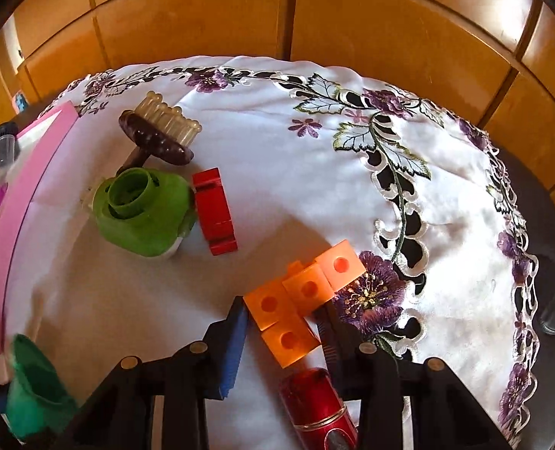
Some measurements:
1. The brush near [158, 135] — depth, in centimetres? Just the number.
12.2
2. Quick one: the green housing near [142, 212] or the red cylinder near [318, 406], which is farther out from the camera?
green housing
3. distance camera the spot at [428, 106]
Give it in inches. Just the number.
9.7
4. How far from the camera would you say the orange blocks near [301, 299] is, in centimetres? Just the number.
10.3
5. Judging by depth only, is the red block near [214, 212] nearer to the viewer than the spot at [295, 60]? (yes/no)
Yes.
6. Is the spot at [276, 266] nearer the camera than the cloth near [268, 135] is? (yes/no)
Yes.
